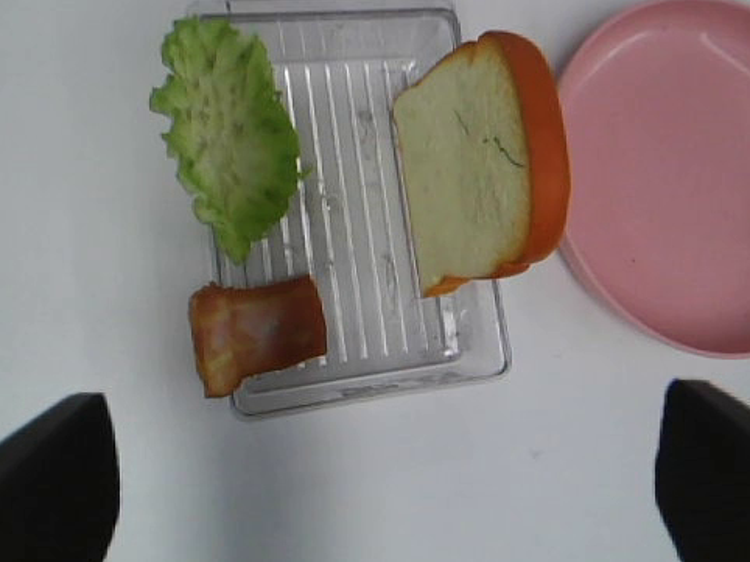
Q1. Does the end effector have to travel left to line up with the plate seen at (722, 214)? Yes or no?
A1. no

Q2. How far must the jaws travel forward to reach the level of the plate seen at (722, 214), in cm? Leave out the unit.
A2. 33.6

